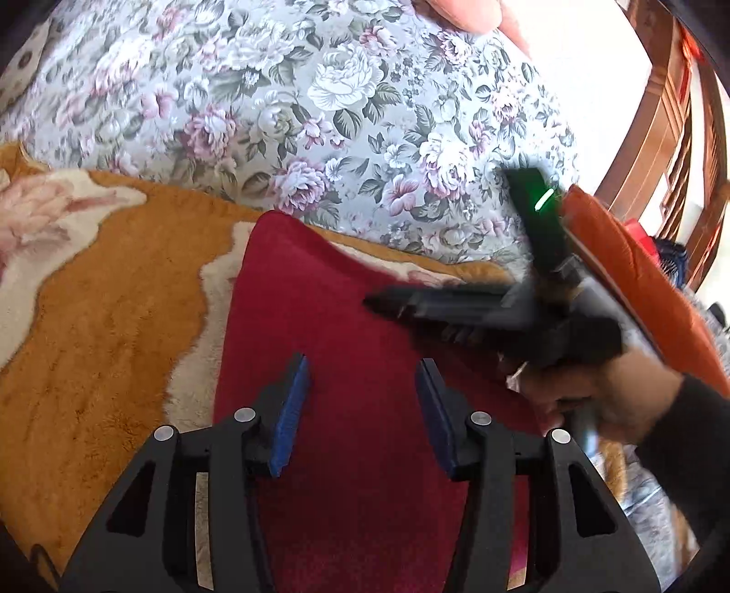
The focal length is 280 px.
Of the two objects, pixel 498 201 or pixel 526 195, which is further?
pixel 498 201

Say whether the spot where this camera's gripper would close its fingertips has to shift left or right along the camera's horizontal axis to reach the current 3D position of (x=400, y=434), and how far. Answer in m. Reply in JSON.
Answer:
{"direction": "right", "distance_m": 0.021}

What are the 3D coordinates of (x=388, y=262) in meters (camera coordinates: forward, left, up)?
(0.391, -0.038, 0.051)

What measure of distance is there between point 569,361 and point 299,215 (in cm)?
37.5

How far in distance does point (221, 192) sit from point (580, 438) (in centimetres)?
47.7

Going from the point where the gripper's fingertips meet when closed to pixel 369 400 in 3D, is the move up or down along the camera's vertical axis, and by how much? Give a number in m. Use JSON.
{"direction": "down", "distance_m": 0.020}

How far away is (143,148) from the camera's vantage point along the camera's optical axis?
10.52 inches

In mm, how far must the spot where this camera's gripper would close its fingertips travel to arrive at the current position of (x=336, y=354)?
30

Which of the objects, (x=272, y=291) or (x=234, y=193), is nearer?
(x=272, y=291)

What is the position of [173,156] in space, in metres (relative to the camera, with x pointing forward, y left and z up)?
(0.292, 0.263, 0.199)

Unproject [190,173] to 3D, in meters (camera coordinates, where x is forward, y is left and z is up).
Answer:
(0.313, 0.239, 0.175)

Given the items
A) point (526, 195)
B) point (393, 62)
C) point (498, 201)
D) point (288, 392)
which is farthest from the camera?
point (498, 201)

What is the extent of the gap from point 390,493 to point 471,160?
1.704 ft

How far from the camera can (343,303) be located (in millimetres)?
189

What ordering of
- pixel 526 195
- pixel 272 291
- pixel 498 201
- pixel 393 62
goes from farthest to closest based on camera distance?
pixel 498 201, pixel 393 62, pixel 272 291, pixel 526 195

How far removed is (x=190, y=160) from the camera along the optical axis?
30.4 cm

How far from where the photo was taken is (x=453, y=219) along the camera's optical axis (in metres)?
0.46

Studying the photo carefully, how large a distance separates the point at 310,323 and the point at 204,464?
10.9cm

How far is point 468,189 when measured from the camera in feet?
1.50

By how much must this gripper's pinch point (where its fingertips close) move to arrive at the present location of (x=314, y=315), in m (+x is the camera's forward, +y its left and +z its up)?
(0.040, 0.029, 0.024)

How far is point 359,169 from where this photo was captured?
0.39m

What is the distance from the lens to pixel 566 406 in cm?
14.1

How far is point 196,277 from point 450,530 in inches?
9.63

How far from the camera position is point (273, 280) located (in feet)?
0.58

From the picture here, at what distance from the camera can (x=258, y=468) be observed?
0.06 meters

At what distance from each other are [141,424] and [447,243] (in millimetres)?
487

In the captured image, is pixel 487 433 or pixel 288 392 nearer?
pixel 487 433
